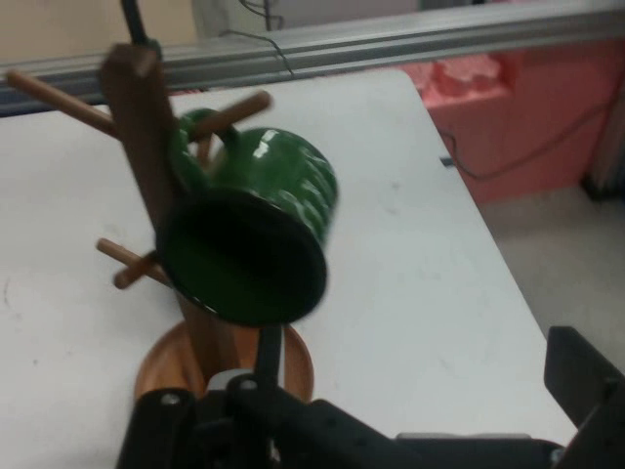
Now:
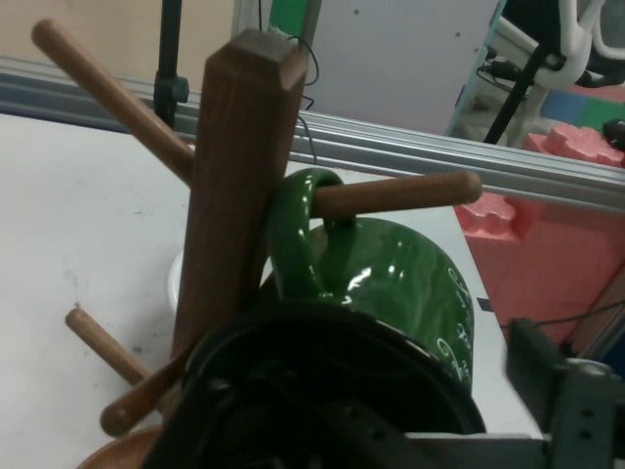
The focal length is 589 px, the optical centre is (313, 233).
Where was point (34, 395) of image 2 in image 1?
[107, 314]
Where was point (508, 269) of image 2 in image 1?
[508, 121]
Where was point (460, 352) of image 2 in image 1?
[301, 195]
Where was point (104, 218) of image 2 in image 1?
[123, 176]
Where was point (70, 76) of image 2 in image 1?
[34, 97]
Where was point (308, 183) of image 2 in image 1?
[184, 121]
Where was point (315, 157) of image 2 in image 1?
[291, 72]
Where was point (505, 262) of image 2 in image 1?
[503, 115]
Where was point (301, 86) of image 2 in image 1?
[156, 67]
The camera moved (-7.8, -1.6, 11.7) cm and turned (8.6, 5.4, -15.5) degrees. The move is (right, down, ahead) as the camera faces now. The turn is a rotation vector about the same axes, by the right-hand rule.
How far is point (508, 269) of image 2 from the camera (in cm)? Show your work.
Same point in image 1: (508, 121)
Lens distortion: small
Without the rotation = (508, 121) rotated by (-8.6, -5.4, 15.5) degrees = (457, 258)
Shift in x = 457 - 508 = -51 px
Pixels from centre = 457 - 313 = 144 px
Depth = (focal length * move right - pixels from centre * move ahead) / shift = (589 * (-7.8) - 144 * 11.7) / (-51) = (-4594.2 - 1684.8) / (-51) = -6279 / (-51) = 123.1 cm
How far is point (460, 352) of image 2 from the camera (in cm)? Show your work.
Same point in image 1: (301, 195)
Lens distortion: small
Without the rotation = (301, 195) rotated by (-8.6, -5.4, 15.5) degrees = (244, 273)
Shift in x = 244 - 460 = -216 px
Pixels from centre = 244 - 313 = -69 px
Depth = (focal length * move right - pixels from centre * move ahead) / shift = (589 * (-7.8) - (-69) * 11.7) / (-216) = (-4594.2 - (-807.3)) / (-216) = -3786.9 / (-216) = 17.5 cm
